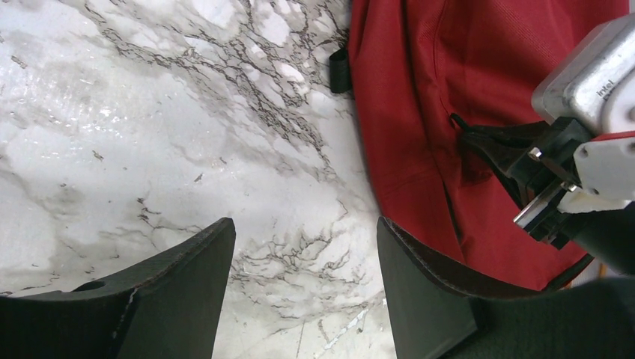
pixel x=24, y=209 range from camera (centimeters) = 16.3
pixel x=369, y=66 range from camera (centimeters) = 24.2
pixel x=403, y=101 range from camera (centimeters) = 26.2
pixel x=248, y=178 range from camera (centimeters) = 22.8
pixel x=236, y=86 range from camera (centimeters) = 21.7
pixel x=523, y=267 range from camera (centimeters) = 36.2
